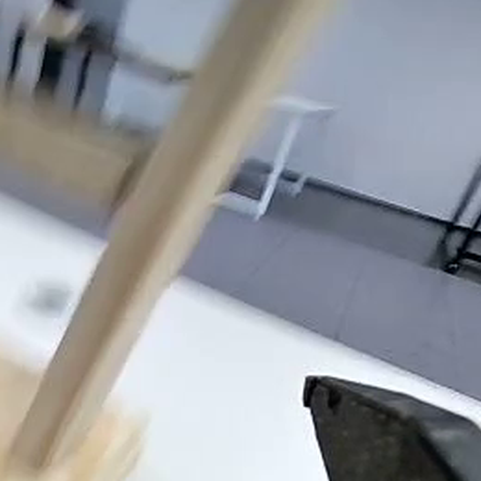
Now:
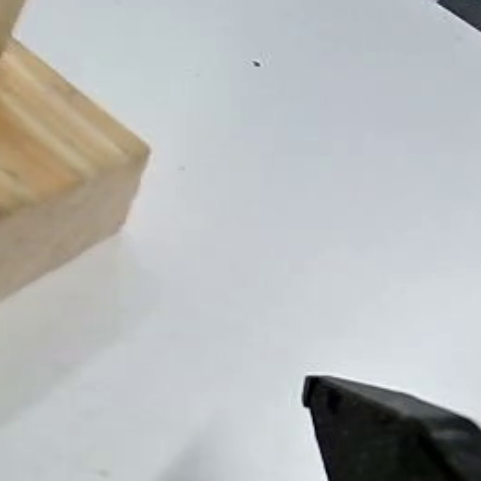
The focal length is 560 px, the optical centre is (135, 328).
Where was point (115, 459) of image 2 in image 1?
out of view
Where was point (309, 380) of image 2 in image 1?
on the gripper
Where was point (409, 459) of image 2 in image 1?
on the gripper
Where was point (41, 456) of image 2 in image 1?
out of view
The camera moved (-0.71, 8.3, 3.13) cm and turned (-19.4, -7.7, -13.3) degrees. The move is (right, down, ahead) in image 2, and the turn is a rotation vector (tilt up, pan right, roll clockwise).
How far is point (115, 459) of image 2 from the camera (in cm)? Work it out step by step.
Match in image 1: out of view, so can't triangulate
Estimated depth ≈ 12.0 cm
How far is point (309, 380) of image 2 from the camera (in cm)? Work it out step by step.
Match in image 1: it moves with the camera, so can't triangulate
Estimated depth ≈ 9.8 cm
